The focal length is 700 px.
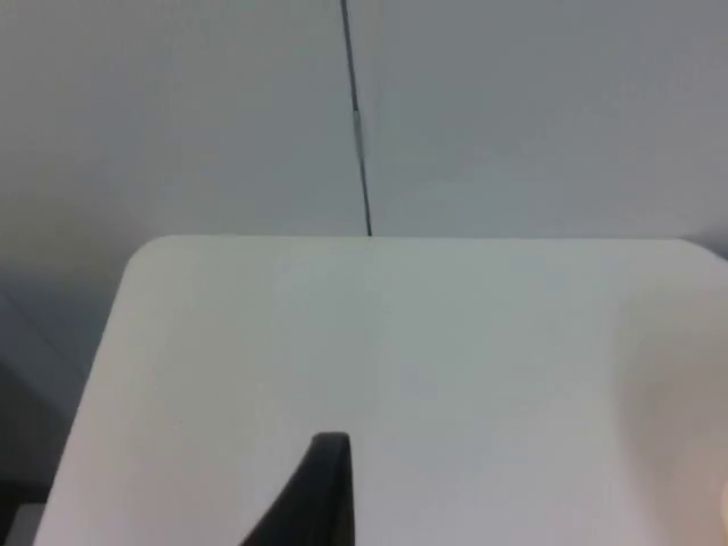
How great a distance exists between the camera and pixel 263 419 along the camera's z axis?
0.528m

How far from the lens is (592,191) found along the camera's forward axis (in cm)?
55.5

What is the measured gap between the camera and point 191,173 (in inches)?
22.24

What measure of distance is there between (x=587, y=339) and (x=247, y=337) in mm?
272

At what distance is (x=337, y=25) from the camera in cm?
43.7

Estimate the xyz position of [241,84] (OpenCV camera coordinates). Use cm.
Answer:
(-8.7, -13.8, 48.3)

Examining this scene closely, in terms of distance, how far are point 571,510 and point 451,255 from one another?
0.231 meters

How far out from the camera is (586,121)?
49.3 cm

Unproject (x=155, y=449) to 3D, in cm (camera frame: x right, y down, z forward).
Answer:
(-15.7, 12.1, 51.9)

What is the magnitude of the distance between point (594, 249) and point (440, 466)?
23.6 cm

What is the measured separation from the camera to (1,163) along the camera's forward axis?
566mm

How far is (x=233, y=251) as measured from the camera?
24.59 inches

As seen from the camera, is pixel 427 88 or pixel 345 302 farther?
pixel 345 302

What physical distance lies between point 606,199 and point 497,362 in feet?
0.520

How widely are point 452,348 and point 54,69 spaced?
0.351 m

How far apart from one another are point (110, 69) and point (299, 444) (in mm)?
293

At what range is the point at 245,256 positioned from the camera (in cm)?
62.1

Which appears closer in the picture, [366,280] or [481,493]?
[481,493]

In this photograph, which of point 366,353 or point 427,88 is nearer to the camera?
point 427,88

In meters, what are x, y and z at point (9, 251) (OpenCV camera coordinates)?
(-0.342, -0.032, 0.672)

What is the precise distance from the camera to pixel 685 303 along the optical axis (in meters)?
0.562
